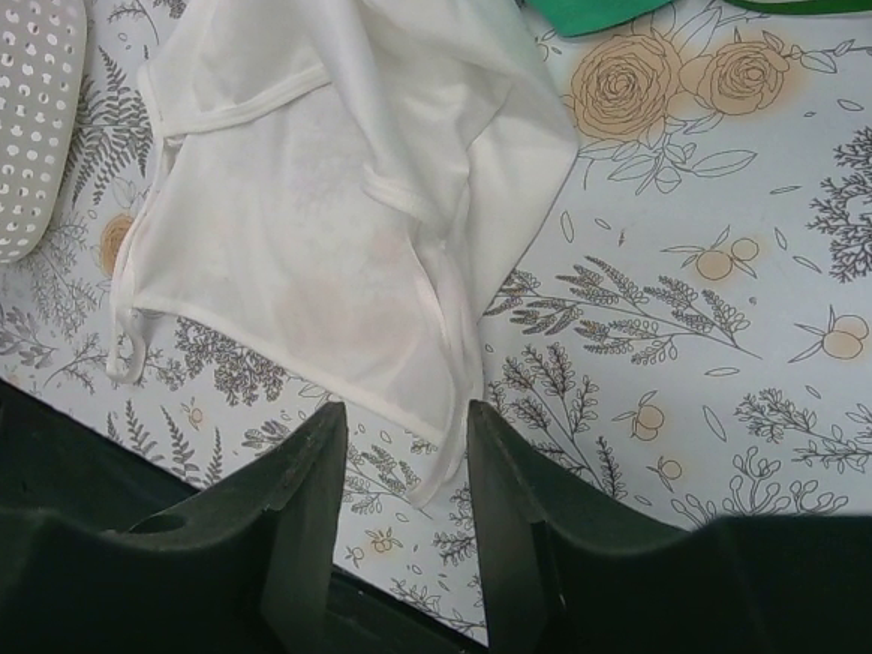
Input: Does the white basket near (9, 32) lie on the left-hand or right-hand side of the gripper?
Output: left
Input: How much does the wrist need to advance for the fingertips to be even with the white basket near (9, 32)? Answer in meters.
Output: 0.244
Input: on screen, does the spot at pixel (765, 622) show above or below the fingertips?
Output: below
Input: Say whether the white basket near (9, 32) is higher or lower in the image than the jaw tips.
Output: higher
